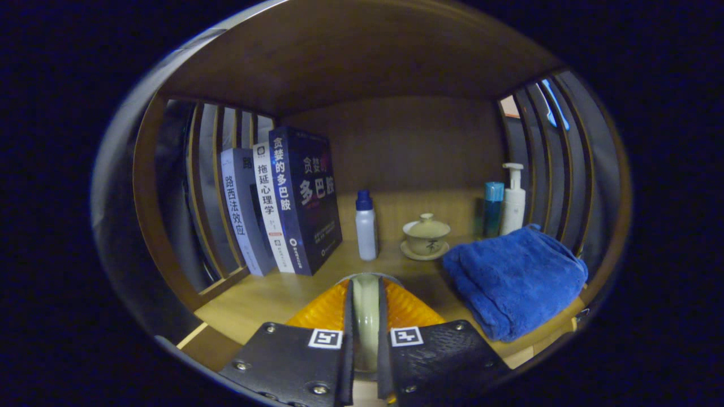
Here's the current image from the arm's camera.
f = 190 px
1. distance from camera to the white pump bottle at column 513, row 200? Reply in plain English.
The estimated depth of the white pump bottle at column 513, row 200 from the camera is 26.6 cm.
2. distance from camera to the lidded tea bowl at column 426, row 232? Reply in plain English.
The estimated depth of the lidded tea bowl at column 426, row 232 from the camera is 29.0 cm.
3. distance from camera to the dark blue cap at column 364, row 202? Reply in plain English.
The estimated depth of the dark blue cap at column 364, row 202 from the camera is 30.5 cm.
